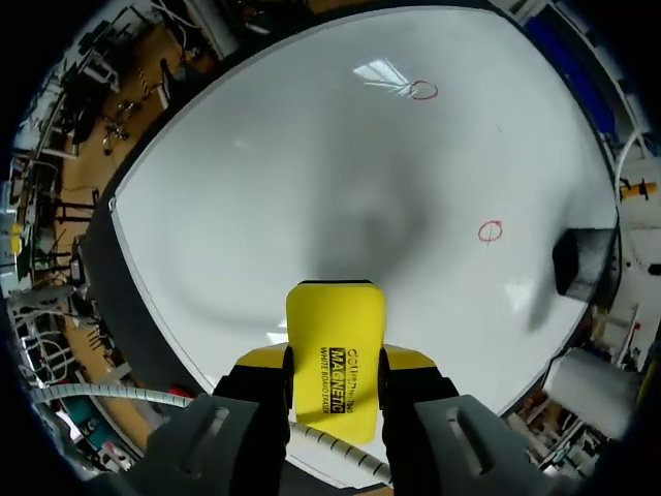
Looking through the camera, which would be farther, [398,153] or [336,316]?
[398,153]

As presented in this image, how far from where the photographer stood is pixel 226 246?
17.5cm

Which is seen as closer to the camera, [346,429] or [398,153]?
[346,429]

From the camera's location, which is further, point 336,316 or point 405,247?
point 405,247

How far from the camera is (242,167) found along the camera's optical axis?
0.560 ft

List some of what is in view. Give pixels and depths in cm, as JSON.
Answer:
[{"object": "yellow eraser", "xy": [335, 310], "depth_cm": 9.3}]

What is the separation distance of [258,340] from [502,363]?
0.911ft

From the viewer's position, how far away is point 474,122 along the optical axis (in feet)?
0.54

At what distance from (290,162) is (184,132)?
0.456 feet

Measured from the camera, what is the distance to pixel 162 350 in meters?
0.18

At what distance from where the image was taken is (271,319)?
7.01 inches

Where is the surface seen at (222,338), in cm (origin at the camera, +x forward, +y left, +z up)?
(18.0, 11.0, -8.3)

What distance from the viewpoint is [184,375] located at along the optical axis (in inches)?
7.39

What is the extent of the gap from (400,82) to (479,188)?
0.13 m

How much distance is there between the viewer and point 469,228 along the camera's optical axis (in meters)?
0.17

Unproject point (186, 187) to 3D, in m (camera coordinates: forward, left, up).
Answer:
(0.172, 0.148, 0.065)

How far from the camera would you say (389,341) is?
17.8cm

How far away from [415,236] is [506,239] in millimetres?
108
